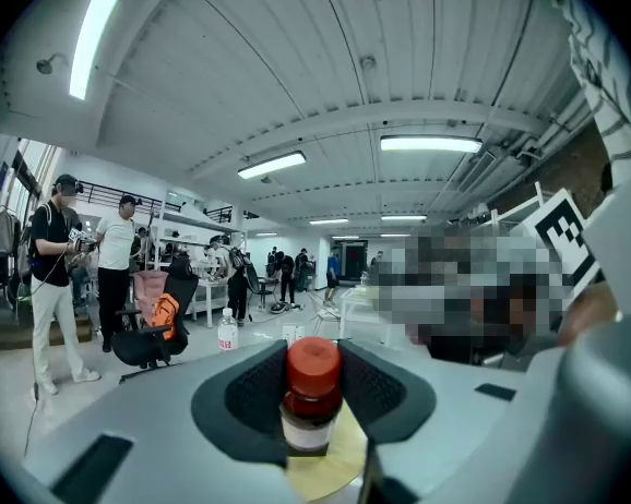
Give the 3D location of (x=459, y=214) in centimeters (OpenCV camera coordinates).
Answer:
(452.9, -124.6, 421.4)

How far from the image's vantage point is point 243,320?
255.3 cm

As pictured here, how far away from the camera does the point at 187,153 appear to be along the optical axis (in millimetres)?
2151

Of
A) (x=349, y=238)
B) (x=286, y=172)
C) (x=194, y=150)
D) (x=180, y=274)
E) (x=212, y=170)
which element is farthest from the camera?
(x=349, y=238)

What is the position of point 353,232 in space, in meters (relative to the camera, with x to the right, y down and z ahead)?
(1.214, -0.623, 5.229)

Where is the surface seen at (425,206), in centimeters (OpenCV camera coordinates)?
(317.5, -134.5, 421.8)

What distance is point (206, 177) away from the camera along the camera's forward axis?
2.995 meters

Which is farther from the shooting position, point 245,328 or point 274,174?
point 274,174

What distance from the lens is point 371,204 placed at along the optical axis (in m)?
4.443

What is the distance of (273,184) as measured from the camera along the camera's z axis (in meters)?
3.560

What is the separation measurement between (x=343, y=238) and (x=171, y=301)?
4.871 meters

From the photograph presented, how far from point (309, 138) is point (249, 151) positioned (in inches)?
34.59

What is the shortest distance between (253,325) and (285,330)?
2.337 m

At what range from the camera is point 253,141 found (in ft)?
6.727

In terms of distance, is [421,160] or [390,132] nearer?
[390,132]

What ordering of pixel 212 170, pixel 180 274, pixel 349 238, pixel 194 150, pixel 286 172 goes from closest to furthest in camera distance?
pixel 180 274, pixel 194 150, pixel 212 170, pixel 286 172, pixel 349 238

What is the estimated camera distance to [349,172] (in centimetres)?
300.5

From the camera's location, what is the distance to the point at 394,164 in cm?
258.1

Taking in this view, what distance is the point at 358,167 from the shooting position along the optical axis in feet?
9.183

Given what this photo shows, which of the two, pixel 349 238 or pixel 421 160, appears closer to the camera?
pixel 421 160

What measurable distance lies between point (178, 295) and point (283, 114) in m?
2.253

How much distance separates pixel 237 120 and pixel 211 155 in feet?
3.340

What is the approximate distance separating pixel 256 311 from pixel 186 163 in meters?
3.316
